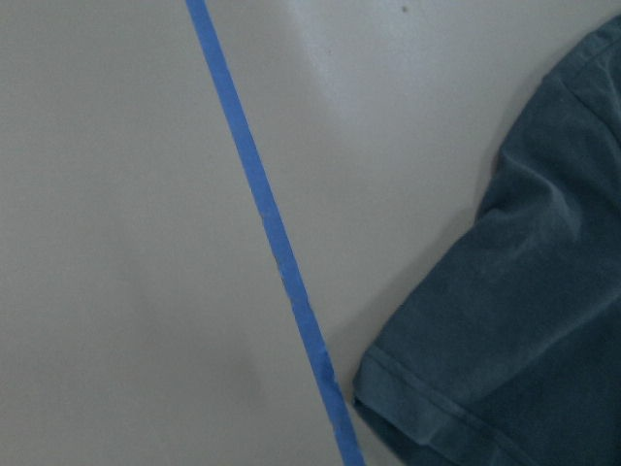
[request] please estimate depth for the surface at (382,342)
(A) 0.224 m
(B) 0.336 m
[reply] A
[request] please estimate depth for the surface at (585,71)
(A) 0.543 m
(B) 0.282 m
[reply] B
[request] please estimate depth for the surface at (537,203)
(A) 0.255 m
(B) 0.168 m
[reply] A
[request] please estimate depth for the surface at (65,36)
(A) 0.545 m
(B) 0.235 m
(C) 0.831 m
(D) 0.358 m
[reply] B
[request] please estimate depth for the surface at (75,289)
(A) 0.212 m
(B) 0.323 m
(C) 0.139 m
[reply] A
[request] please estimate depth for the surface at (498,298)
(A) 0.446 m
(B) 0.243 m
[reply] B
